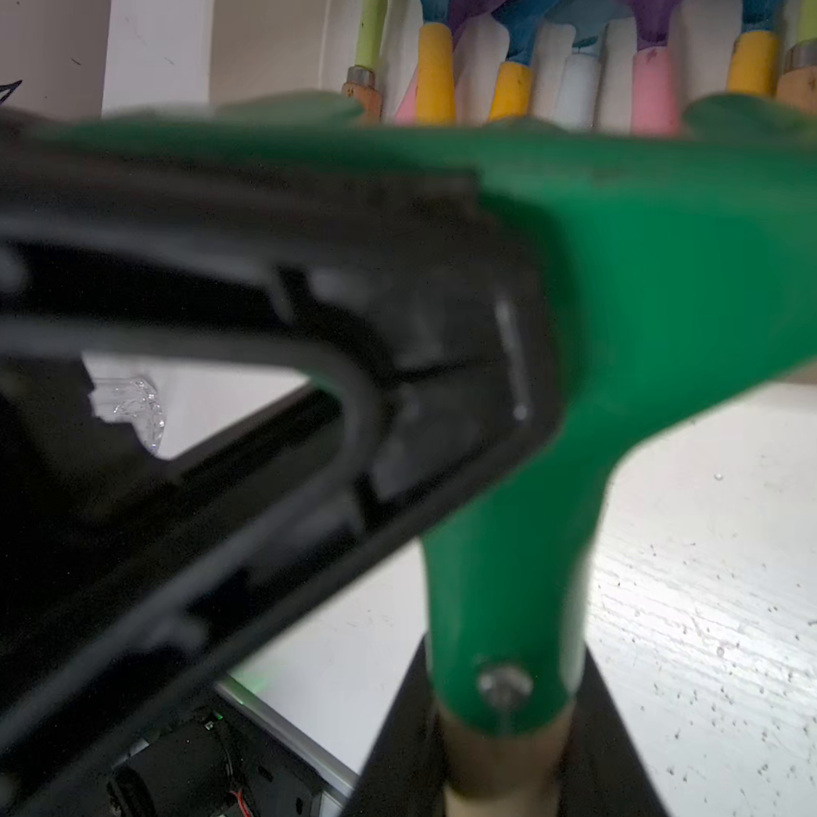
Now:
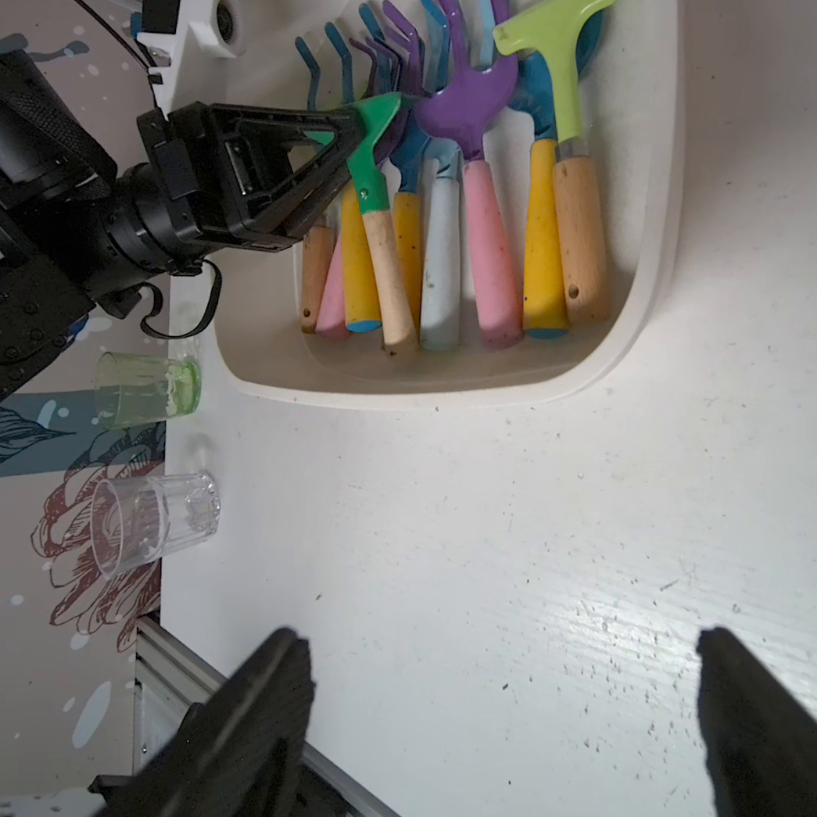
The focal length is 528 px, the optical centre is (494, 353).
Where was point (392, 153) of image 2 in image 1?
[502, 6]
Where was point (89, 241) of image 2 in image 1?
moved
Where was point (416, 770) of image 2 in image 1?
hidden
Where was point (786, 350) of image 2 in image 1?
out of view
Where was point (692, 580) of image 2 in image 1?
out of view
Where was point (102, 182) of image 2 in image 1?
moved
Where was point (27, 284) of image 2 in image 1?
moved
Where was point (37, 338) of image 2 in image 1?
moved
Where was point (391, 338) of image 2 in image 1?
hidden
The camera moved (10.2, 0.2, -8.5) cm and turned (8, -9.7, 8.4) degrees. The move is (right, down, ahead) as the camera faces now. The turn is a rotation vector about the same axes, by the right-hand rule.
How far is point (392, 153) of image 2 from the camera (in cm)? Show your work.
Same point in image 1: (502, 6)
Lens distortion: small, but non-square pixels can throw off triangulation
Estimated depth: about 37.1 cm
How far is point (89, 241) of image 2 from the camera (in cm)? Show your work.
Same point in image 1: it moved, so can't triangulate
Estimated depth: about 27.5 cm
